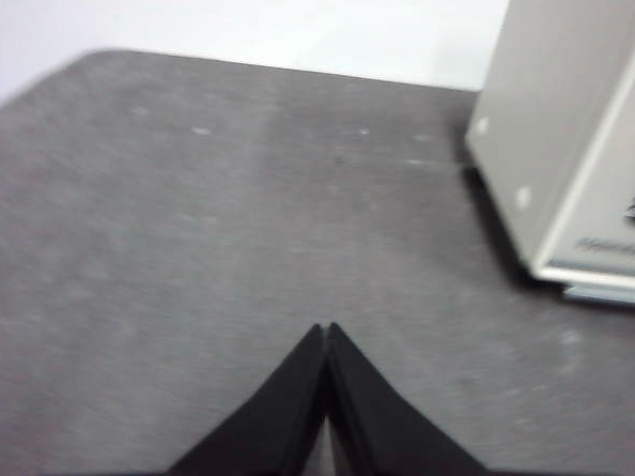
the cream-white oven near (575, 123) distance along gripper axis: 0.179 m
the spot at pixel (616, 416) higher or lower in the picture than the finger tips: Lower
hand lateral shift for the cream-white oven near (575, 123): Right: 0.143 m
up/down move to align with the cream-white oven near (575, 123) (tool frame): Up: 0.024 m
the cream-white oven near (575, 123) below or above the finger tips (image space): Above
